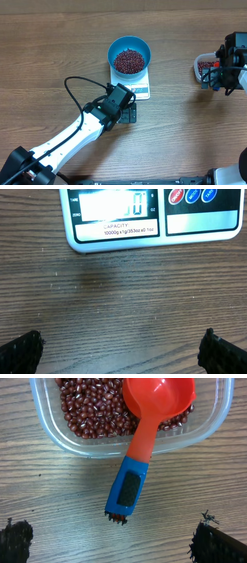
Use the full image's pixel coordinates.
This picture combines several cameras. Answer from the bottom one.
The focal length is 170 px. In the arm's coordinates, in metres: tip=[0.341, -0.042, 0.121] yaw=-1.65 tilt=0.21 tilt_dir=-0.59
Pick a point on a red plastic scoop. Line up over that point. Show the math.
Red plastic scoop: at (157, 398)
Spot straight below the gripper: (110, 502)
Error right in the picture ≈ 0.043 m
Error up in the picture ≈ 0.082 m
Picture right, in the arm's axes = (cos(yaw), sin(yaw)) = (cos(-1.65), sin(-1.65)) = (-0.079, -0.997)
Picture up, in the arm's axes = (-sin(yaw), cos(yaw)) = (0.997, -0.079)
Move = error right · picture right + error up · picture up = 0.043 · (-0.079, -0.997) + 0.082 · (0.997, -0.079) = (0.078, -0.049) m
New position = tip + move = (0.341, -0.042) + (0.078, -0.049) = (0.419, -0.091) m
Distance to move = √(0.078² + (-0.049)²) = 0.092 m
Already lined up (within 0.02 m)? 0.092 ≥ 0.02, so no
